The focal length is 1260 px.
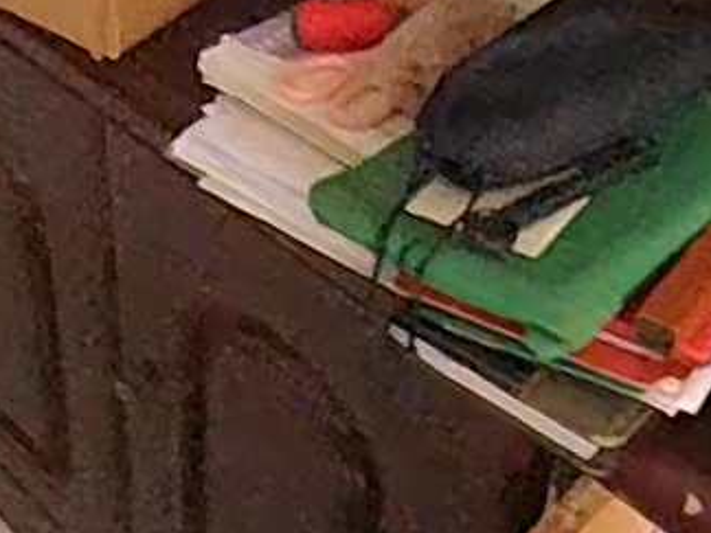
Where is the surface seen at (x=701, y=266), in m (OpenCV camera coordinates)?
(0.131, 0.000, 0.489)

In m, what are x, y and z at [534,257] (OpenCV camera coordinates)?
(0.067, -0.004, 0.481)

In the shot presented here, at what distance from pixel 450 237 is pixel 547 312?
0.046 meters

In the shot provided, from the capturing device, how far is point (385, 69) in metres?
0.607

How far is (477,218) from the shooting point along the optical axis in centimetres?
48.6

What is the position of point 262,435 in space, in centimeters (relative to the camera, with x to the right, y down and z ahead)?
(-5.9, 10.6, 79.5)

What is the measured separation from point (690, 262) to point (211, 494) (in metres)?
0.461

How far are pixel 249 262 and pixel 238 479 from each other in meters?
0.166

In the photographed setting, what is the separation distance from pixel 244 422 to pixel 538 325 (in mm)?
373

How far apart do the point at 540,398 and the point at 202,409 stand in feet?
1.234

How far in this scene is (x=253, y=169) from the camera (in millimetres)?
612

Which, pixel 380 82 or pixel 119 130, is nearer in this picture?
pixel 380 82

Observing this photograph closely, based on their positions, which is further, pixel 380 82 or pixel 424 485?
pixel 424 485

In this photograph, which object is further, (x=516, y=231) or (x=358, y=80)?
(x=358, y=80)

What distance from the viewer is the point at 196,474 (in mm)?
868

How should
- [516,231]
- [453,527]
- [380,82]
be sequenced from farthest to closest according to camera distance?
[453,527], [380,82], [516,231]

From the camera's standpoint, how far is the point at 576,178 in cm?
50.3

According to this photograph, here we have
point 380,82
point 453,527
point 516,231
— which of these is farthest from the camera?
point 453,527

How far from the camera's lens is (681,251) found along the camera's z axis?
491 millimetres

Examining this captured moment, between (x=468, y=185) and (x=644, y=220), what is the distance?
6.9cm

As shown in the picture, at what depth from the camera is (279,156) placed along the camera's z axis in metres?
0.608

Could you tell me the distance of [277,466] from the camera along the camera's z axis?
2.595 ft

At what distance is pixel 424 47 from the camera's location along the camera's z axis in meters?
0.597
